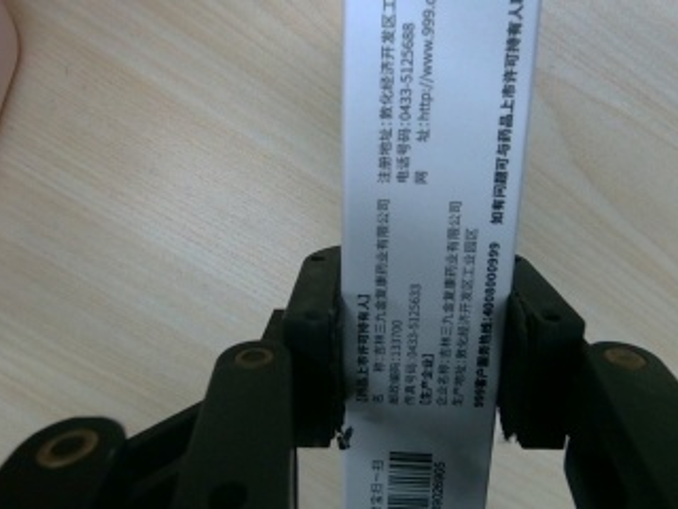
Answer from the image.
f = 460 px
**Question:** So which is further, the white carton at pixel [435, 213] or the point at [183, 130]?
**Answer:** point at [183, 130]

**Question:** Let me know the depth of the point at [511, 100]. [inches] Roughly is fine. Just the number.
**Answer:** 3

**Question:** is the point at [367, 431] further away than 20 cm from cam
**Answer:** no

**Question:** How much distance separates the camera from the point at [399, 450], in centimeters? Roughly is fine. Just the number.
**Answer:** 9

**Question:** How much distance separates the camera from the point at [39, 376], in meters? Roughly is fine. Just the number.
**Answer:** 0.20

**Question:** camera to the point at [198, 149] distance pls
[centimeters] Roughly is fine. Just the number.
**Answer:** 17

